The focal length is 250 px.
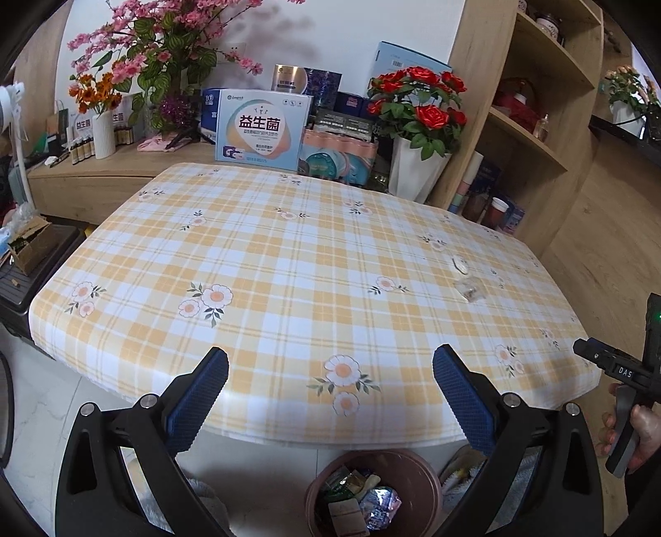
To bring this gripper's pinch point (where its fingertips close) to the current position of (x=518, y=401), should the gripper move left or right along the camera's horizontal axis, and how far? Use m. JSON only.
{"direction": "right", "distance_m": 0.064}

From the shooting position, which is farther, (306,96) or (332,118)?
(332,118)

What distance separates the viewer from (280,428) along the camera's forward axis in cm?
20.8

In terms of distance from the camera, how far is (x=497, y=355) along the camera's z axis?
1.042 feet

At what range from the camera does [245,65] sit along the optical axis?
60.8cm

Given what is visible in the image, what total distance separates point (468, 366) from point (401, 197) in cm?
55.7

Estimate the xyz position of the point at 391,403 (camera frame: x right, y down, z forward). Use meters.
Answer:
(0.067, 0.136, 0.239)

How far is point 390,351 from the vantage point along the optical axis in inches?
11.46

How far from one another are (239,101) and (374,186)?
0.49 meters

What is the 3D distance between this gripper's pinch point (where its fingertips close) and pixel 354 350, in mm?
163

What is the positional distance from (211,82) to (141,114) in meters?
0.32

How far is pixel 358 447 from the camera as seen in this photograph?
0.22m

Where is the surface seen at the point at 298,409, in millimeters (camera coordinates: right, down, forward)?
(-29, 129, 219)

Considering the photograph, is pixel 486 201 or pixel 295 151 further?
pixel 486 201

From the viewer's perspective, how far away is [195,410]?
0.239 feet

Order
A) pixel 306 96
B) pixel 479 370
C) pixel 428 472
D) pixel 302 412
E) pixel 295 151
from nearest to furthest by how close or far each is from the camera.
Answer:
pixel 302 412, pixel 479 370, pixel 428 472, pixel 306 96, pixel 295 151

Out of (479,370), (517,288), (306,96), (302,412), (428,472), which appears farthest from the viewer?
(306,96)

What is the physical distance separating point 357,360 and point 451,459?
27.37 inches

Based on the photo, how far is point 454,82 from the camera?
1.520ft

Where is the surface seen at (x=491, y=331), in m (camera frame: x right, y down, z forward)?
(0.271, 0.095, 0.353)

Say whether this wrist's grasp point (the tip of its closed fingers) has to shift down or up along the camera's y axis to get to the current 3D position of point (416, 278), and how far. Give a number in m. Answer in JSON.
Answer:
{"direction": "up", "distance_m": 0.028}

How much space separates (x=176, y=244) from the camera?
13.40 inches

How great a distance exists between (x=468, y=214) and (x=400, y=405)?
76.0 centimetres

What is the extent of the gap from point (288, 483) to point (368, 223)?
2.220 ft

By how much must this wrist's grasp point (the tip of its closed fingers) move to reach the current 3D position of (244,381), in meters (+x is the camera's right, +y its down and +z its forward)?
(-0.082, 0.070, 0.093)

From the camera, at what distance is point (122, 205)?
387 mm

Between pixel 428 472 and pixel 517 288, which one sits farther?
pixel 517 288
